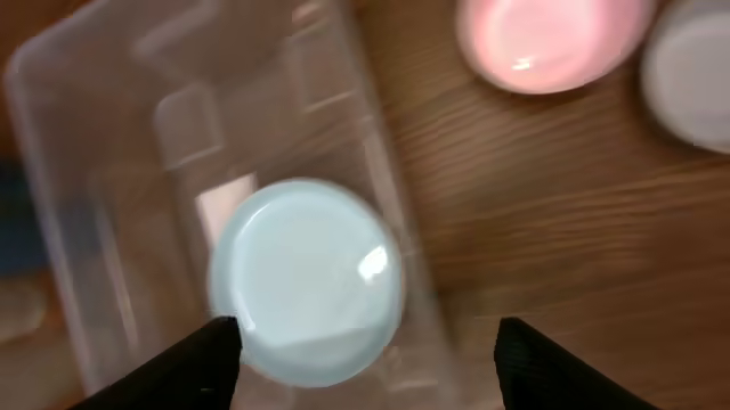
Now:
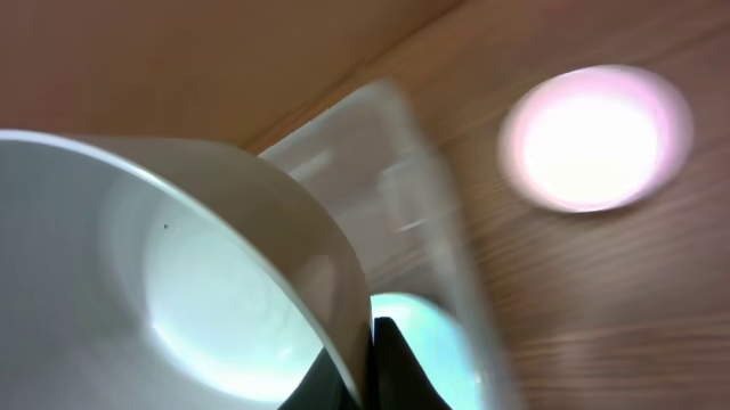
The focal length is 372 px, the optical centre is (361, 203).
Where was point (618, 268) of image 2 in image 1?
[525, 149]
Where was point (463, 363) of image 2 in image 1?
[373, 247]
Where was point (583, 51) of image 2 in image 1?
out of view
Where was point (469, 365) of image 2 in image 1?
[379, 248]
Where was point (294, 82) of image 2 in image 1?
out of view
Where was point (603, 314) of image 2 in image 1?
[506, 194]
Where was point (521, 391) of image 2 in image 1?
[426, 268]
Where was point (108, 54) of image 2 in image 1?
out of view
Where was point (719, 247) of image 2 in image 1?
[609, 129]
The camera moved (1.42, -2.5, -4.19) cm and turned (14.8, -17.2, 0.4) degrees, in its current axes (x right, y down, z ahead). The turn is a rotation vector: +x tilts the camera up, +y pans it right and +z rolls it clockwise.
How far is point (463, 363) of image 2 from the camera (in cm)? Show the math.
Match in image 1: (373, 247)
Lens distortion: small
With the camera's turn undone = (373, 247) rotated by (-14.8, 17.2, -0.4) degrees = (496, 356)
Shift in x = 496 - 463 = 33 px
Pixels from centre = 496 - 361 = 135 px
Depth = (focal length * move right - pixels from centre * move ahead) / shift = (372 * 1.42 - 135 * (-4.19)) / 33 = (528.24 - (-565.65)) / 33 = 1093.89 / 33 = 33.1 cm
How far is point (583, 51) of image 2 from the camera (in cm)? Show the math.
Match in image 1: out of view, so can't triangulate
Estimated depth: about 34.8 cm
